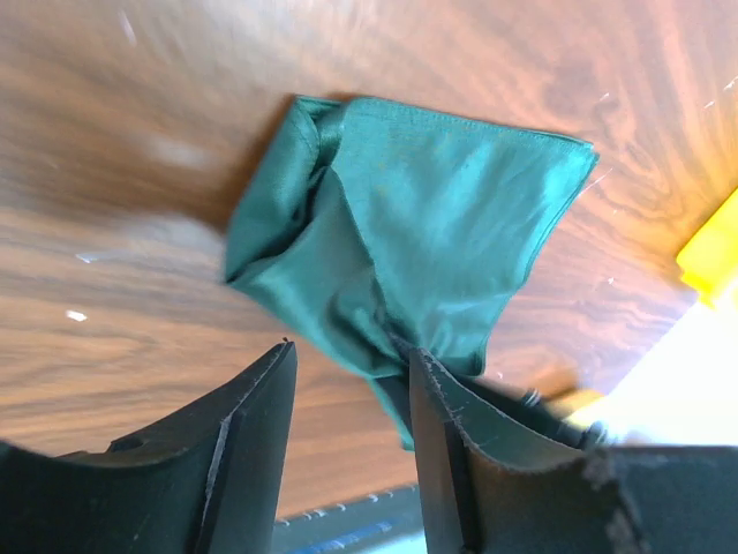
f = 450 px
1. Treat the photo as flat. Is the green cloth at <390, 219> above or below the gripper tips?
above
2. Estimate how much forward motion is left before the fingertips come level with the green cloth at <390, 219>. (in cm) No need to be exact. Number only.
9
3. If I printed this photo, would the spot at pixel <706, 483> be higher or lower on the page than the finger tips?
lower
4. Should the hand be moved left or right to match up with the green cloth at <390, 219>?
right
